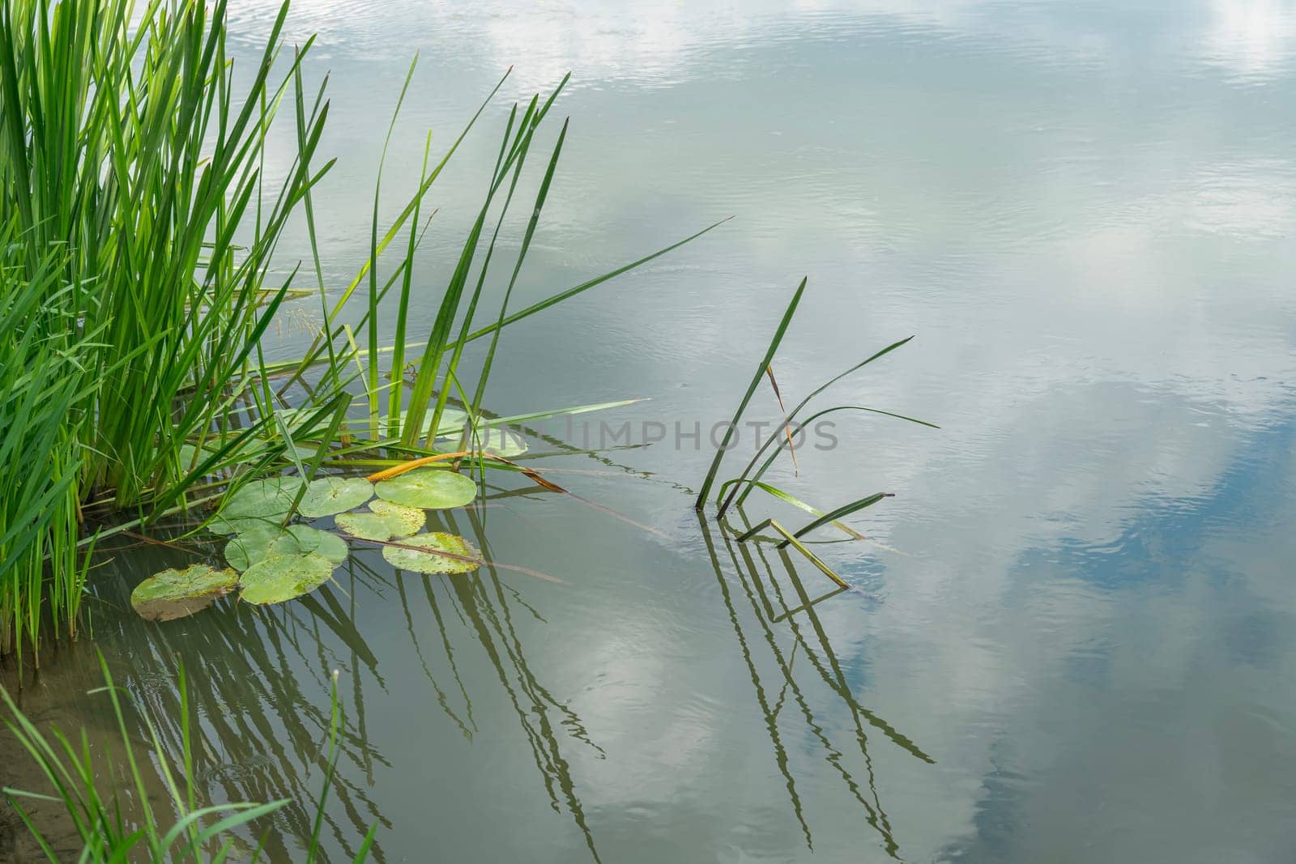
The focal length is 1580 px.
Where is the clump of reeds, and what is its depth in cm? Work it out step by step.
Pixel: (782, 444)
Edge pixels: (779, 546), (805, 278)
Span in the image = sqrt((805 - 779)^2 + (546 - 278)^2) = 269 px
Physical span: about 48.2 cm
Depth = focal length * physical span / span in the image = 1580 * 48.2 / 269 = 283.1 cm
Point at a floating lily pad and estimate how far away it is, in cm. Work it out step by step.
Pixel: (283, 546)
Edge pixels: (226, 548), (345, 542)
Span in the image = sqrt((345 - 226)^2 + (548 - 542)^2) = 119 px
Physical span: about 20.7 cm
Depth = focal length * physical span / span in the image = 1580 * 20.7 / 119 = 274.8 cm
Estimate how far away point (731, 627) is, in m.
2.597
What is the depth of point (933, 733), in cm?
238.3
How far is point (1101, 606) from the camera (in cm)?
260.2
